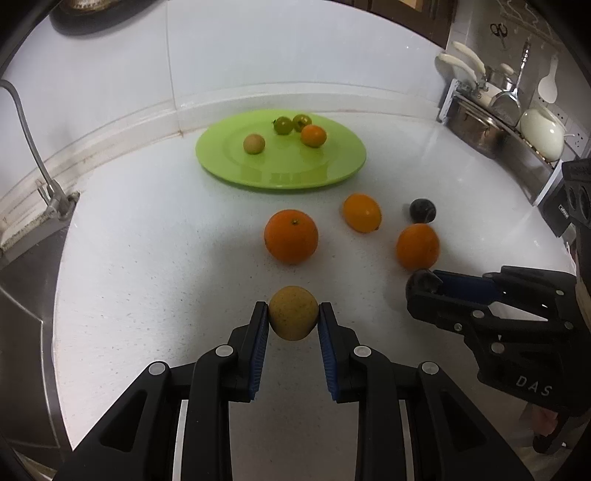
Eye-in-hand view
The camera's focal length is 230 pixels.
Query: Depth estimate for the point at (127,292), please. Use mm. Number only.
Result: 146
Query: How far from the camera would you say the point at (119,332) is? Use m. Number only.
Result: 0.126
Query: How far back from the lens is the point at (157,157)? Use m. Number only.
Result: 0.262
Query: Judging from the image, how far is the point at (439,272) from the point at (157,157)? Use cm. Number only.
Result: 35.5
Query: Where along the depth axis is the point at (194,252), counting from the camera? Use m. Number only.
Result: 0.175
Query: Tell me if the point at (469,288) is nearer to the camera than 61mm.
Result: no
